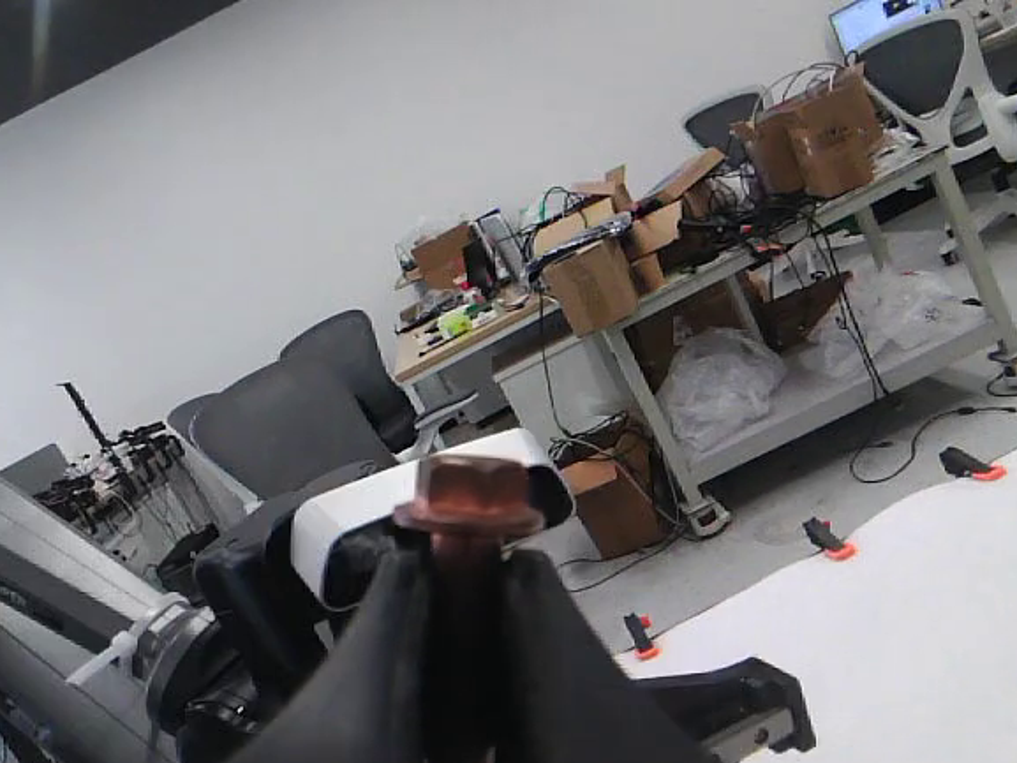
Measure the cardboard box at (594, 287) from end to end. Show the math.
Real size ≈ 20.3 cm
Edges: (560, 306), (630, 268)
Size in the image = √((630 - 560)² + (306 - 268)²) = 80 px
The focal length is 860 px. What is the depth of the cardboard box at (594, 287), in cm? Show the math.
Distance = focal length × real size / size in the image = 860 × 20.3 / 80 = 218.2 cm
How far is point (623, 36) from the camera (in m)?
3.56
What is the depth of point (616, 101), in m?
3.60
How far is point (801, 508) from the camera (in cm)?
223.9
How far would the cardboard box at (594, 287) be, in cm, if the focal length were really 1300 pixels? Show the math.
Distance = focal length × real size / size in the image = 1300 × 20.3 / 80 = 329.9 cm
